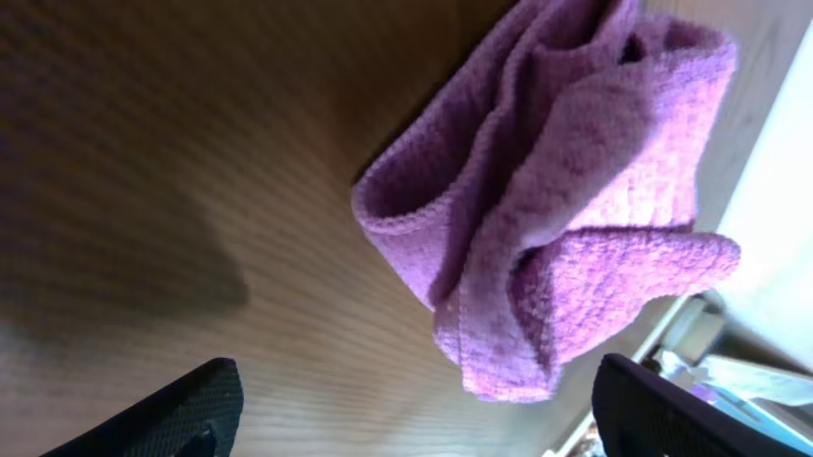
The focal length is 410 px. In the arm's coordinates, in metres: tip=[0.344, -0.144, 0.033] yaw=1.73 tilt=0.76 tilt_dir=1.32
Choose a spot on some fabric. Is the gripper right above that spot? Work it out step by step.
Fabric: at (524, 201)
Spot straight below the gripper: (306, 266)
Offset right in the picture: about 0.033 m
Offset up in the picture: about 0.034 m
Picture right, in the arm's axes = (cos(yaw), sin(yaw)) = (cos(1.73), sin(1.73)) = (-0.159, 0.987)
Picture up, in the arm's axes = (-sin(yaw), cos(yaw)) = (-0.987, -0.159)
Move = offset right * picture right + offset up * picture up = 0.033 * (-0.159, 0.987) + 0.034 * (-0.987, -0.159) = (-0.039, 0.027) m
Target = tip + move = (0.344, -0.144) + (-0.039, 0.027) = (0.305, -0.117) m
Length of the move = sqrt((-0.039)^2 + 0.027^2) = 0.047 m
Lined up (within 0.02 m)? 0.047 >= 0.02, so no
